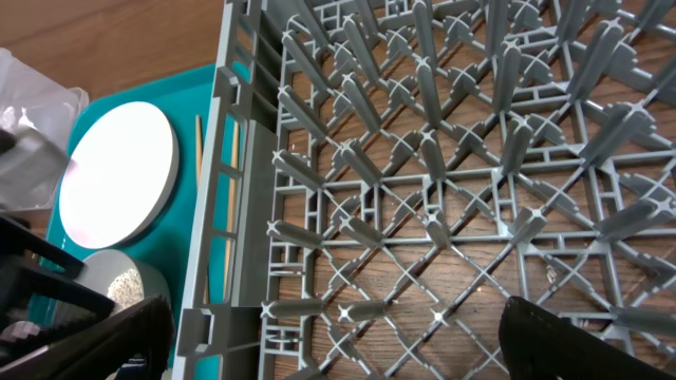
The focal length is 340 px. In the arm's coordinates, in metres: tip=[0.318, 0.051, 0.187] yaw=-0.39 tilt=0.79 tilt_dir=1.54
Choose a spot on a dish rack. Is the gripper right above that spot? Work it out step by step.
Dish rack: pixel (248, 190)
Where the gripper would land: (417, 302)
Error right in the picture ≈ -0.129 m
Error up in the picture ≈ 0.090 m
Picture right, in the arm's axes = (cos(yaw), sin(yaw)) = (cos(-0.39), sin(-0.39)) = (0.925, -0.380)
Picture up, in the arm's axes = (-sin(yaw), cos(yaw)) = (0.380, 0.925)
Move = error right * picture right + error up * picture up = -0.129 * (0.925, -0.380) + 0.090 * (0.380, 0.925) = (-0.085, 0.132) m
Goal = tip + move = (0.318, 0.051) + (-0.085, 0.132) = (0.233, 0.183) m
Distance to move = sqrt((-0.085)^2 + 0.132^2) = 0.157 m
Lined up (within 0.02 m)? 0.157 >= 0.02, so no
